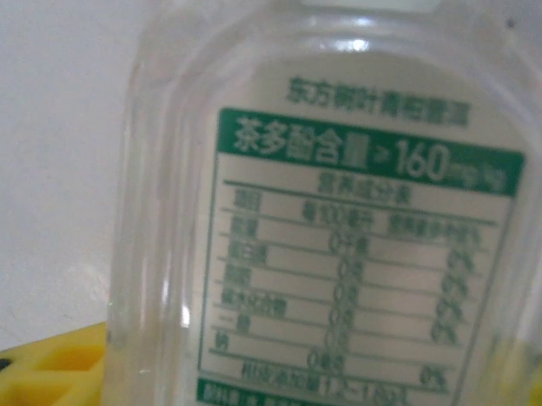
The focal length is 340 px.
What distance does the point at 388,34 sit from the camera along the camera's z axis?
8.6cm

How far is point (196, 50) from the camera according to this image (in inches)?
3.54

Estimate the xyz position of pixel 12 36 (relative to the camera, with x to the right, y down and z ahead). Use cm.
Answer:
(-7.0, -4.5, 9.2)

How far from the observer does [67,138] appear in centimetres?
9.4

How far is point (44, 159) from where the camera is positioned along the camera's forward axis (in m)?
0.095

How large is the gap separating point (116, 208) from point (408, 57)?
0.087 metres

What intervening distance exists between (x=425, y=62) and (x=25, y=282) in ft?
0.418

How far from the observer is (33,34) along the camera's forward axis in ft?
0.299

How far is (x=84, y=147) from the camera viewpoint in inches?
3.71

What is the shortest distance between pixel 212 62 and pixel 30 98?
52 mm

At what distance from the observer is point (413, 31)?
8.5 centimetres

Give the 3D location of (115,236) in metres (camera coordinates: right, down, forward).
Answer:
(-0.044, 0.010, 0.097)

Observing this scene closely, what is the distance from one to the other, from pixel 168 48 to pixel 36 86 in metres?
0.038

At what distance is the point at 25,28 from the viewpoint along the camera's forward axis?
0.091 m

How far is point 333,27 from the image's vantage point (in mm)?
86

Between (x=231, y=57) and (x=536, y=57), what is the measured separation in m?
0.077

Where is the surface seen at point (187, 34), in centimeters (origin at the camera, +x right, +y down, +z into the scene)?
(-2.2, -4.5, 9.0)

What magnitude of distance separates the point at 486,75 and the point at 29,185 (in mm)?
127
